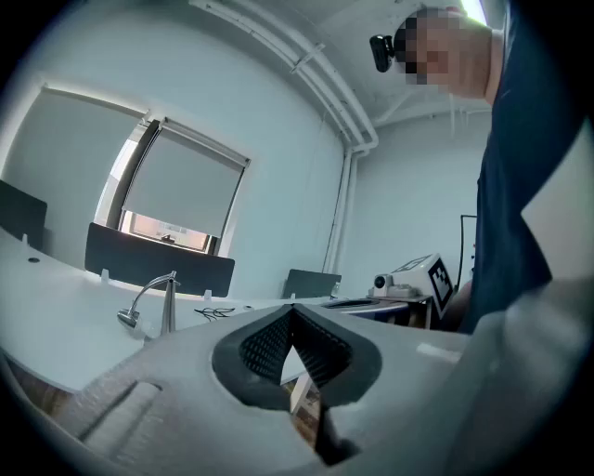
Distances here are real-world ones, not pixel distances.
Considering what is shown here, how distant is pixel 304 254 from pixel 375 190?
1232mm

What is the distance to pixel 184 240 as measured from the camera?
1065mm

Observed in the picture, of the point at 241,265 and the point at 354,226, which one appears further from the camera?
the point at 354,226

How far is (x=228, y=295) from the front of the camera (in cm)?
82.2

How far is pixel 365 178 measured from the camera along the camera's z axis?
1729 millimetres

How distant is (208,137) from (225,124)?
160 millimetres

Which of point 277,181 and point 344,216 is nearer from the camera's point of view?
point 277,181

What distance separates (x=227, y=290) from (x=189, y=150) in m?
1.00

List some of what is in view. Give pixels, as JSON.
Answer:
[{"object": "lamp", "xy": [168, 310]}]

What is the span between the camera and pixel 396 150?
4.876ft

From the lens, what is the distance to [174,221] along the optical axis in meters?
0.76

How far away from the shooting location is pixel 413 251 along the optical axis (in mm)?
1179

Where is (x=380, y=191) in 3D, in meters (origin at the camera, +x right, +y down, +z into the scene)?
(1.055, -0.572, 1.549)

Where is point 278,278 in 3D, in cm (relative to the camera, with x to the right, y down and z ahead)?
(-14.4, 34.4, 112.8)

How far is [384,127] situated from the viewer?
1662 mm

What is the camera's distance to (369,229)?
5.057 feet

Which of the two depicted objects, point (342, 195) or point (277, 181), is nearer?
point (277, 181)

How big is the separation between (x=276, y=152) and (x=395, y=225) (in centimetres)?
142.3
